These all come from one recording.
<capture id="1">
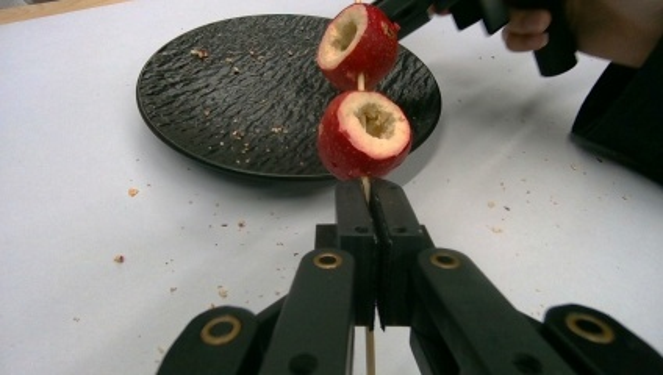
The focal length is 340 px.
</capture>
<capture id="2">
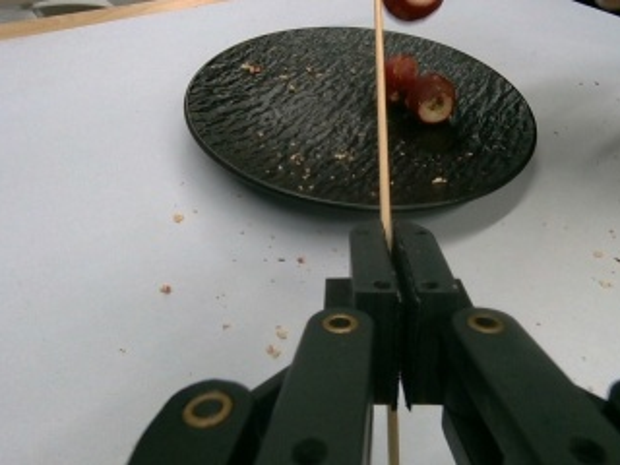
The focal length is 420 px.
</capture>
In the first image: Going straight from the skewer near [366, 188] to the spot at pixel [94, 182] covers 17 cm.
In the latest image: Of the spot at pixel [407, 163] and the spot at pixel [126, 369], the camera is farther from the spot at pixel [407, 163].
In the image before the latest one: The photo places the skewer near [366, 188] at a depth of 10 cm.
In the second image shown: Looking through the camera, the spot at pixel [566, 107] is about 30 cm away.
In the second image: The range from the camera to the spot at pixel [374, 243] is 10 cm.
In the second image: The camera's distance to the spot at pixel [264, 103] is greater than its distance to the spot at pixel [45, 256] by 7 cm.
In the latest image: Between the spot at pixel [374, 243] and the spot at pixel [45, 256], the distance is 16 cm.
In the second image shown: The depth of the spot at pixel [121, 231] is 20 cm.
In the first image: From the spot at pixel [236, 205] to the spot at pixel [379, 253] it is 12 cm.
